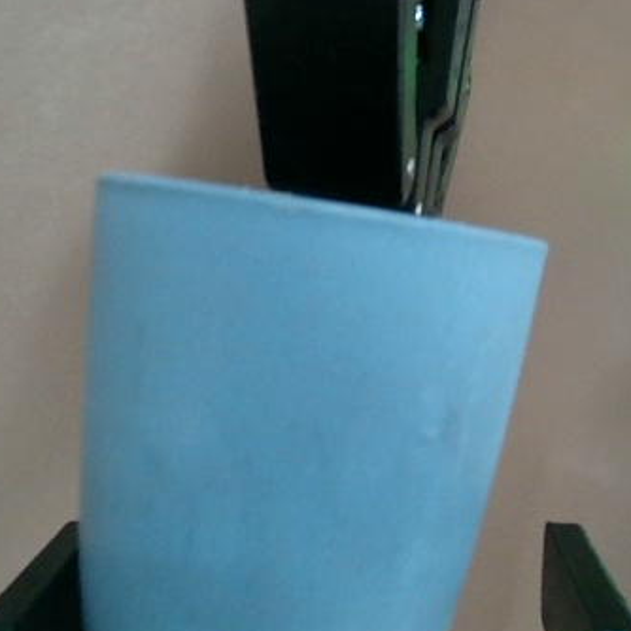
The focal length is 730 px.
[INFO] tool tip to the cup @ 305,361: 8 cm.
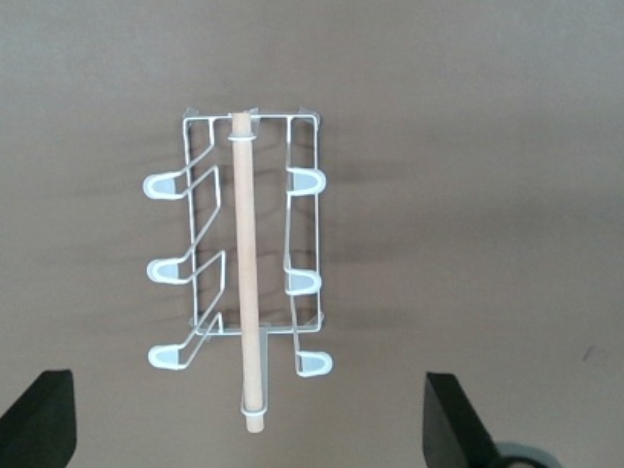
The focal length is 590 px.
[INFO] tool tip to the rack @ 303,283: 30 cm.
